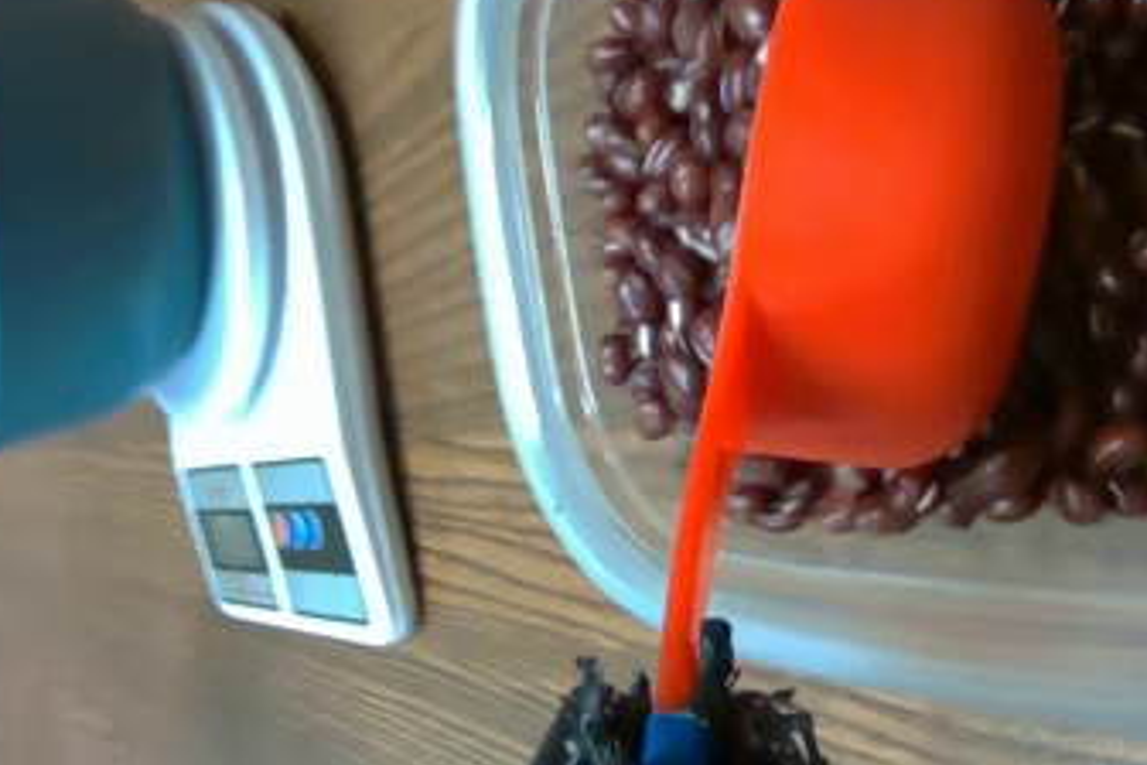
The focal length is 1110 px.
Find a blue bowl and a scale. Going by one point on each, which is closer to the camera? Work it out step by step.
Blue bowl: pixel (25, 70), depth ≈ 29.2 cm
Scale: pixel (271, 394), depth ≈ 36.1 cm
Compare the depths: 29.2 < 36.1
Answer: blue bowl
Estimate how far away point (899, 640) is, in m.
0.12
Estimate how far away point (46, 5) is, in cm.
30.7
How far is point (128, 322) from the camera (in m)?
0.33
